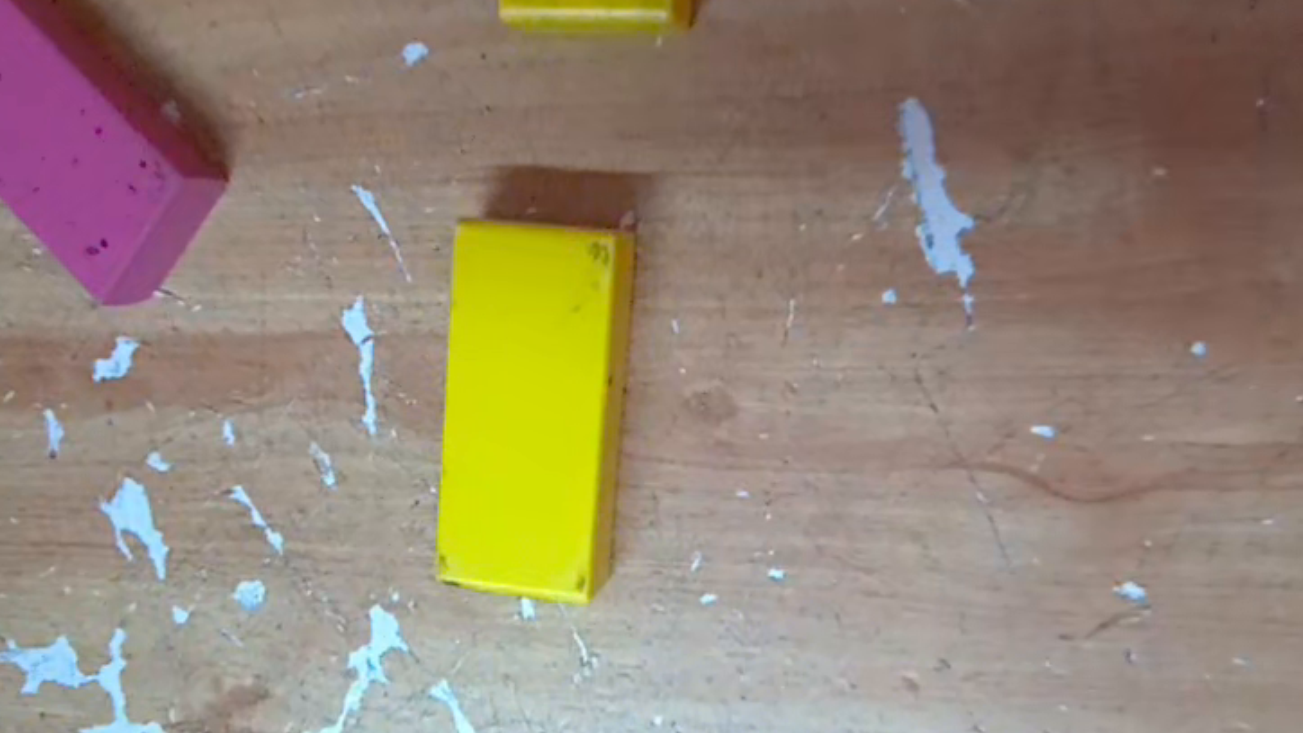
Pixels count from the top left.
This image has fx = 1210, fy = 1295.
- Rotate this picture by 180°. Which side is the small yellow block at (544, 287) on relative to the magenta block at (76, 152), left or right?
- left
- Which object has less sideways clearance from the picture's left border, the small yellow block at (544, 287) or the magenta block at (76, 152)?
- the magenta block
